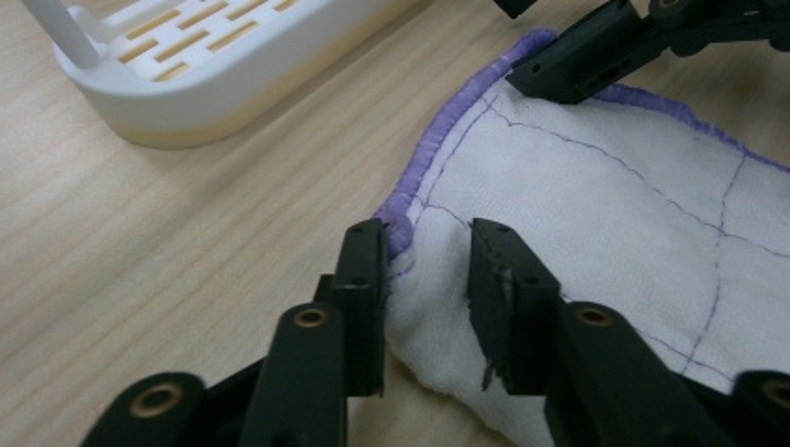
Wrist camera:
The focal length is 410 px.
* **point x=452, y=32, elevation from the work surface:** 0 mm
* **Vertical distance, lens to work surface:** 111 mm
